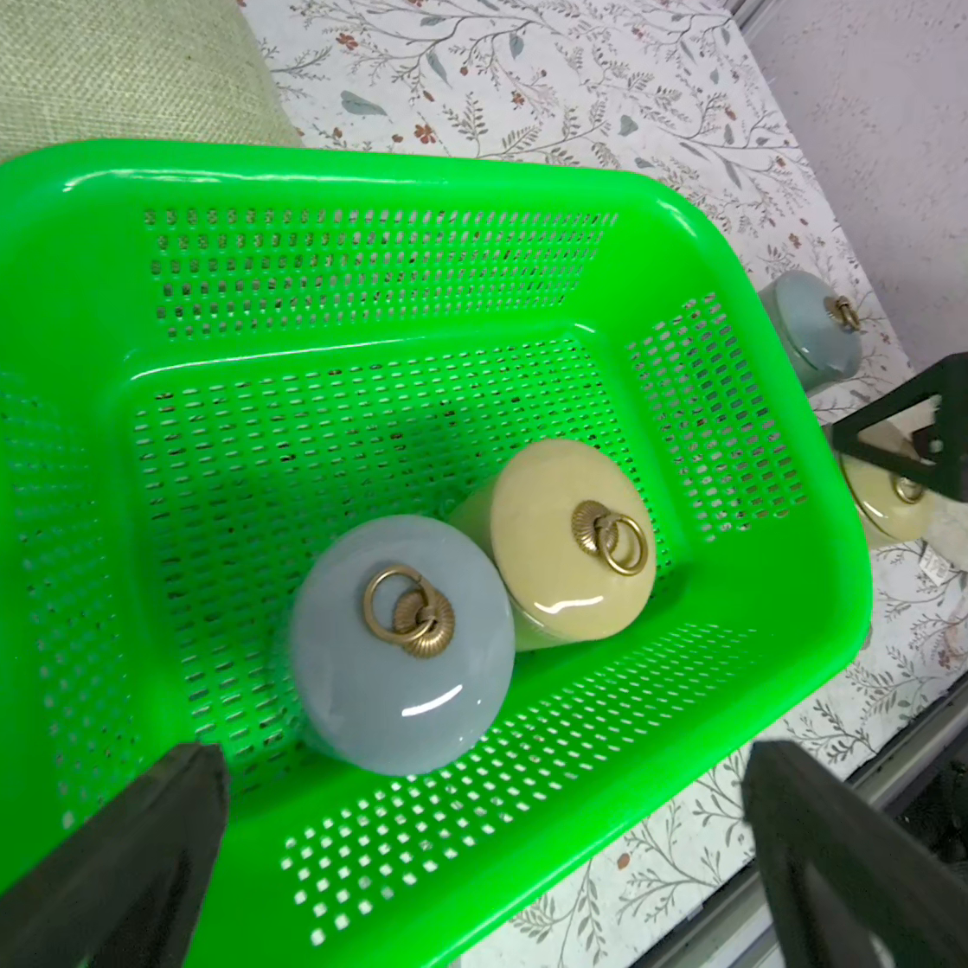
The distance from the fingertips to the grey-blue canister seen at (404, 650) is 9.6 centimetres.
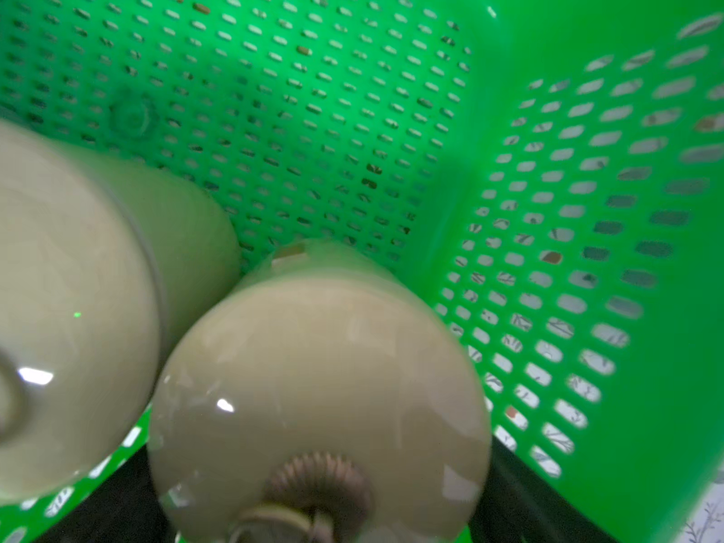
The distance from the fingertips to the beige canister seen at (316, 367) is 4.6 centimetres.
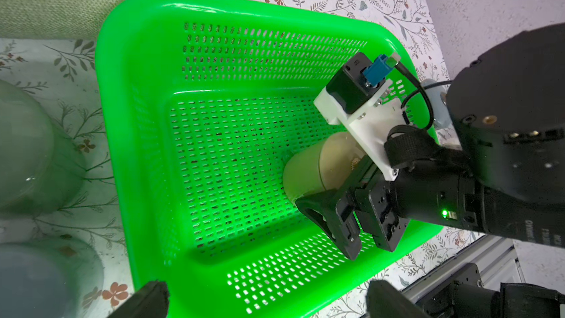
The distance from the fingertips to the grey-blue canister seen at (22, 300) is 14.3 centimetres.
